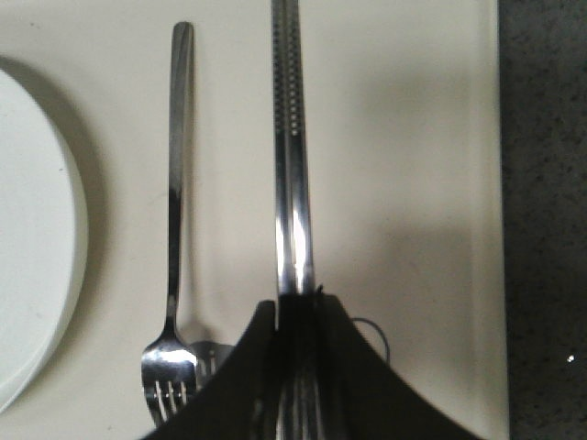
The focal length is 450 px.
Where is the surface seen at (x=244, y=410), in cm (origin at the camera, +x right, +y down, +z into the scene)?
(-0.7, 3.0, 6.9)

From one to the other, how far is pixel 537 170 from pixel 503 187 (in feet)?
0.04

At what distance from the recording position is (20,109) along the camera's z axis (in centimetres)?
20.5

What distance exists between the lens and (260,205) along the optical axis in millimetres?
195

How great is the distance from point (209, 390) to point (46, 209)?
0.583 feet

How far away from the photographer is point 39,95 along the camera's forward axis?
0.735ft

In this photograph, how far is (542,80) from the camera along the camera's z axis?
17.5cm

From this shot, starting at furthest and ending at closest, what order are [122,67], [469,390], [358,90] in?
1. [122,67]
2. [358,90]
3. [469,390]

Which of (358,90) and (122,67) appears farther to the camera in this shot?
(122,67)

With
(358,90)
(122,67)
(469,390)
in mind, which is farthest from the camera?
(122,67)

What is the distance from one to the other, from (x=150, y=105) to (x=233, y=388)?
16.5cm

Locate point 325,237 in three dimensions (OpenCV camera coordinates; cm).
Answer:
(1.4, 1.2, 18.8)

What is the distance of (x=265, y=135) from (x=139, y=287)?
0.09 metres

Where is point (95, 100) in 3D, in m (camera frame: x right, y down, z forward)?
(-0.093, -0.052, 0.217)

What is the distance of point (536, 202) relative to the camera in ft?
0.56

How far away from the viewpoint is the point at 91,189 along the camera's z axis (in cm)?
21.4

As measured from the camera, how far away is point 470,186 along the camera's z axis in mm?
175

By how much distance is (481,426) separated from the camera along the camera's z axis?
16.5 centimetres

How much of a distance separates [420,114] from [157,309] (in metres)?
0.14

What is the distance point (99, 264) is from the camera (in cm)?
21.0

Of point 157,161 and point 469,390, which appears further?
point 157,161

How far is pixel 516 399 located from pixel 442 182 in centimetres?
8.4

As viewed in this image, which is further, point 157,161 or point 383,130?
point 157,161
